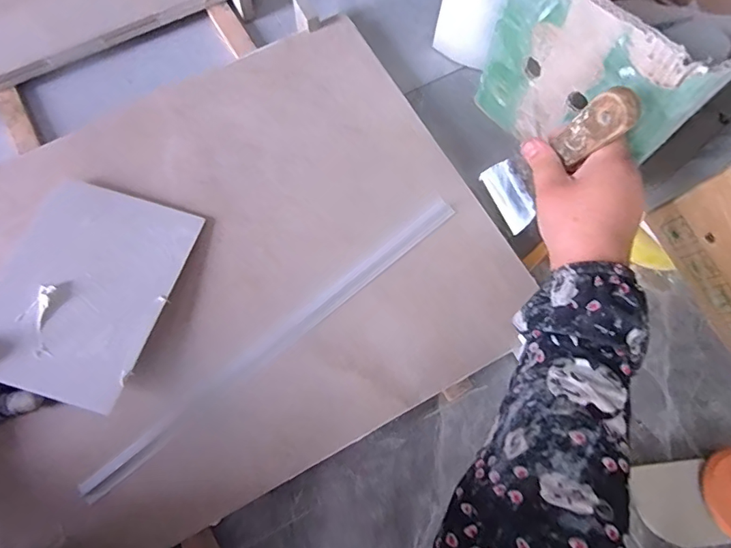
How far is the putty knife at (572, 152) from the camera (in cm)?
40.3
